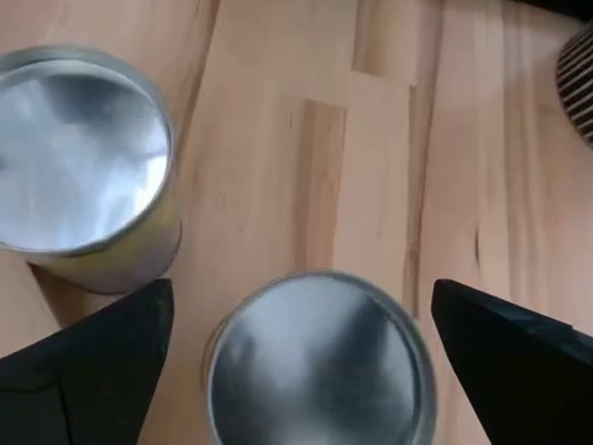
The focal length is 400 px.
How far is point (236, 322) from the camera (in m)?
0.112
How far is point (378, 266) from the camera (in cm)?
23.2
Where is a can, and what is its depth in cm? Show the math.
Location: (50, 155)
Opposite edges: (21, 254), (114, 58)
Apparent size = √((114 − 21)² + (254 − 58)²) = 217 px
Physical size ≈ 6.6 cm
Distance = focal length × physical size ÷ apparent size = 400 × 6.6 ÷ 217 = 12.2 cm
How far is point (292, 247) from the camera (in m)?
0.226
